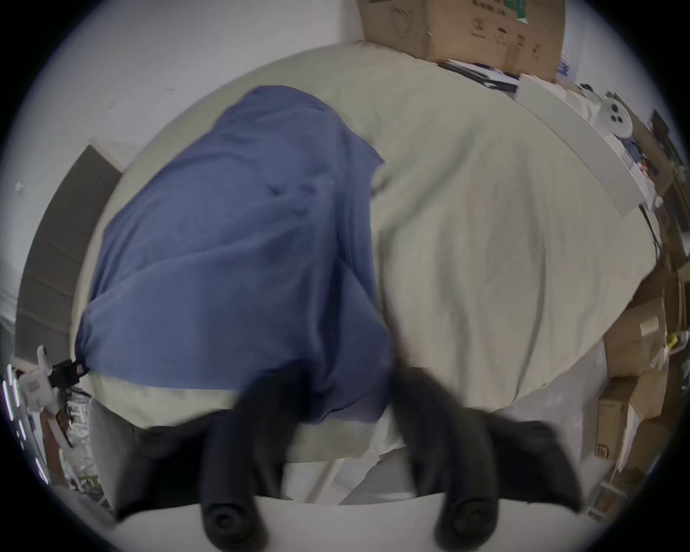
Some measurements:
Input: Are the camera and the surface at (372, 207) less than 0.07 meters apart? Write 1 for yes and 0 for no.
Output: 0
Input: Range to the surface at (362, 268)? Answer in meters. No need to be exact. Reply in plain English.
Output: The depth at the surface at (362, 268) is 0.13 meters.
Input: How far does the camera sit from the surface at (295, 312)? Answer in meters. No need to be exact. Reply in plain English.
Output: The distance between the lens and the surface at (295, 312) is 0.12 meters.
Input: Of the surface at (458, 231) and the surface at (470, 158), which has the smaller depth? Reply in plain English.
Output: Of the two, the surface at (458, 231) and the surface at (470, 158), the one nearest the camera is the surface at (458, 231).
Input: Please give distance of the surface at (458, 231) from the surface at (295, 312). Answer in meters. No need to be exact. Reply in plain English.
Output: The straight-line distance between the surface at (458, 231) and the surface at (295, 312) is 0.12 meters.
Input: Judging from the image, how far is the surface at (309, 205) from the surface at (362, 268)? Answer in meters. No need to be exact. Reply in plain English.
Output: Measured in 3D, the distance from the surface at (309, 205) to the surface at (362, 268) is 0.06 meters.
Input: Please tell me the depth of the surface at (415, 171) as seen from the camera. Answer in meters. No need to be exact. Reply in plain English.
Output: From where the picture was taken, the surface at (415, 171) is about 0.15 meters away.
